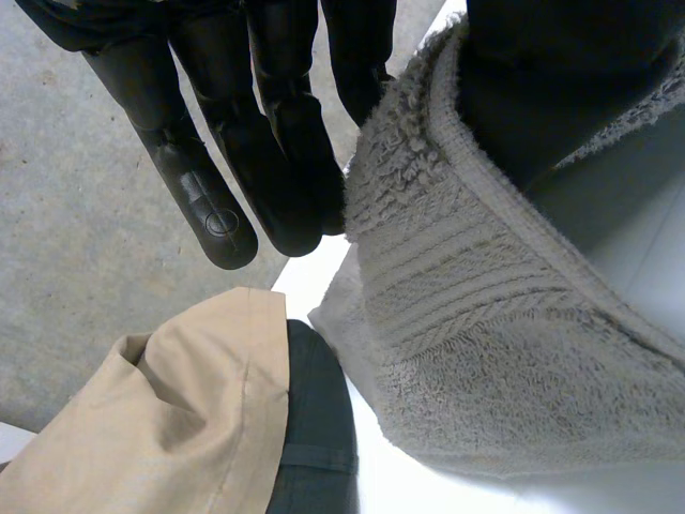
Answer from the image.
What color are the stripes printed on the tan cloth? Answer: No stripes; it's plain tan.
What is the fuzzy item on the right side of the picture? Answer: A grey towel
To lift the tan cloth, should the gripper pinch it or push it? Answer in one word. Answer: Pinch
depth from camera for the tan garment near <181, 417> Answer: 26.3 cm.
